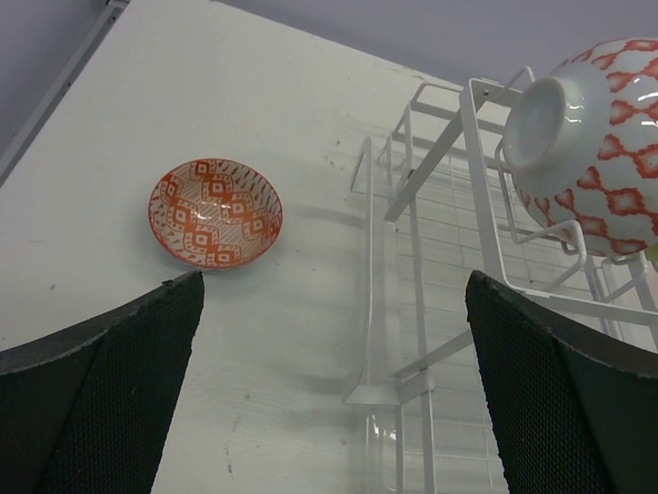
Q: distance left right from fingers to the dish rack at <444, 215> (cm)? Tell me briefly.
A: Maybe 12.5 cm right.
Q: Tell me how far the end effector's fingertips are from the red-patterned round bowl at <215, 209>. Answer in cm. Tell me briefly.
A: 32.6 cm.
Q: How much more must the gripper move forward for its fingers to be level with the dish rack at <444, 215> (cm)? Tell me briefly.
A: Looks like 30.0 cm.
